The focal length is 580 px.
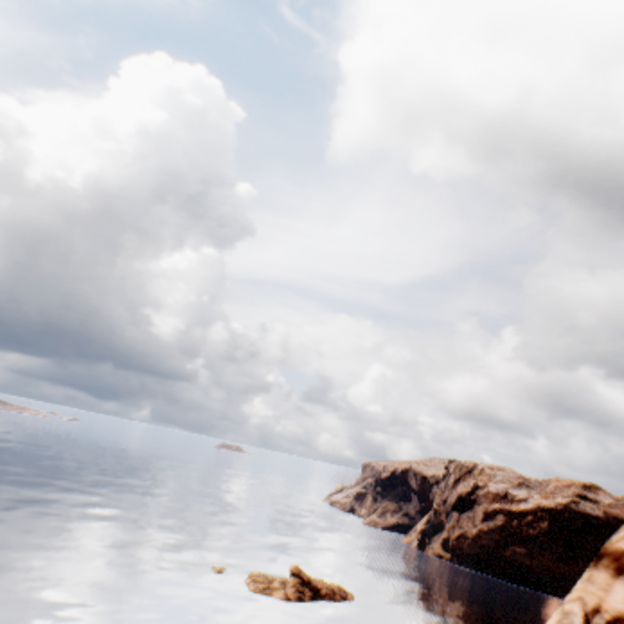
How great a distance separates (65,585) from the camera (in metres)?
45.7

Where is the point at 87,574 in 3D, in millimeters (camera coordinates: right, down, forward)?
(-16811, 20302, 49351)

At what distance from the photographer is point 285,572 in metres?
62.2

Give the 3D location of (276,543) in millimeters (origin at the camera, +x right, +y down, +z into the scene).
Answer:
(-3586, 29398, 76943)

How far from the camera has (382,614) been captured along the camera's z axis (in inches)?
2090

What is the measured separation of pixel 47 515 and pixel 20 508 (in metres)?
3.51

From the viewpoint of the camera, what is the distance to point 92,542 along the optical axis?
6011 cm

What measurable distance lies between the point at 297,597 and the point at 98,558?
17698 millimetres

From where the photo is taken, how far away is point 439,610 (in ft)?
191

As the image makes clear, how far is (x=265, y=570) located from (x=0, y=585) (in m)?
25.6

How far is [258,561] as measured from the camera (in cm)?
6474

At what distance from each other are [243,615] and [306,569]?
20.9 metres

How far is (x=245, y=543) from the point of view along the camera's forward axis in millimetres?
73174

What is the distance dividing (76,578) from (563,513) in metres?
57.9

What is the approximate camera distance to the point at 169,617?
42.7 metres

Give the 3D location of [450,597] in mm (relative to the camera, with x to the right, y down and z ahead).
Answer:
(16152, 31700, 64553)

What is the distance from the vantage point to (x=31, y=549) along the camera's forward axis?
2110 inches
